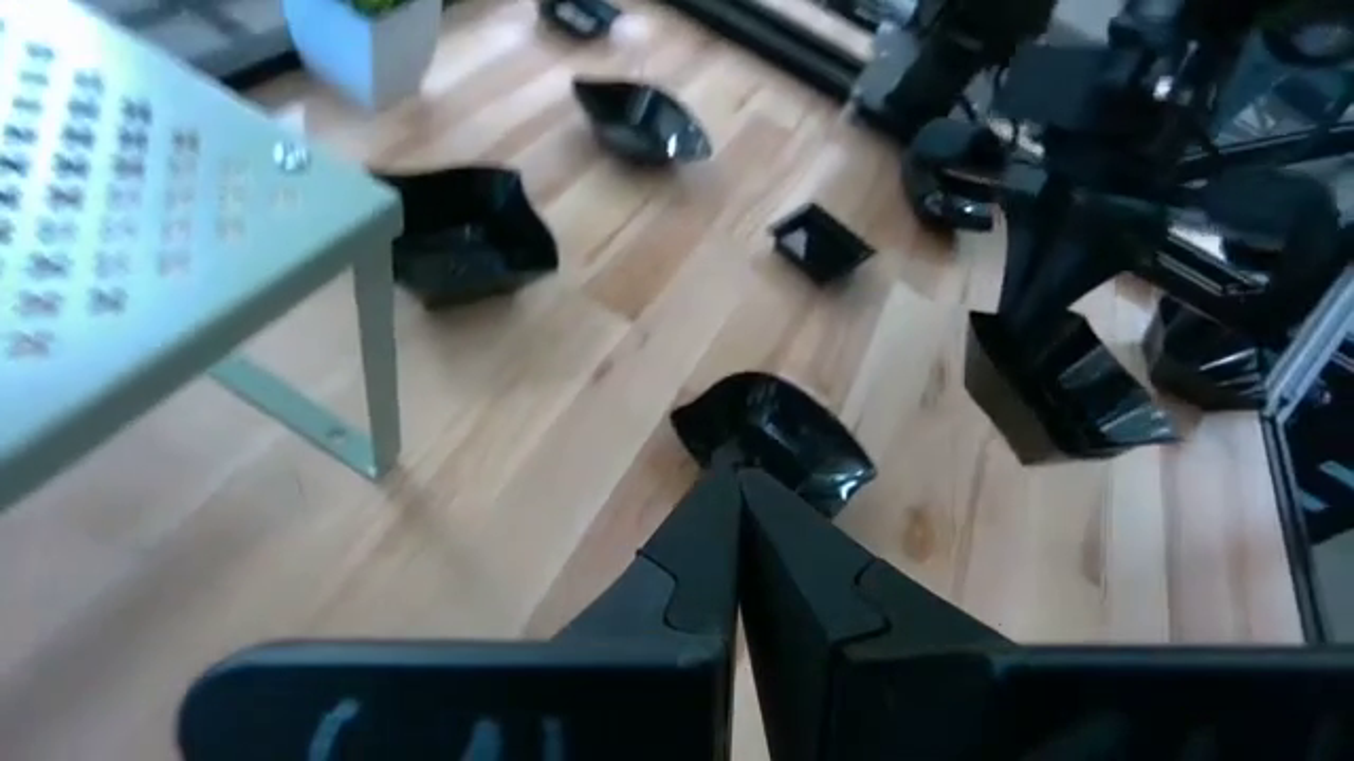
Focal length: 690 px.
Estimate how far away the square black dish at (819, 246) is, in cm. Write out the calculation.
Physical size ≈ 6.0 cm
Edges: (785, 218), (851, 271)
Size in pixels = √((851 − 785)² + (271 − 218)²) = 85 px
Distance = focal length × physical size ÷ size in pixels = 690 × 6.0 ÷ 85 = 48.7 cm
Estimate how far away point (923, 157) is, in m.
0.580
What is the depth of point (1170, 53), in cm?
27.5
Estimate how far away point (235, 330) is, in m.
0.159
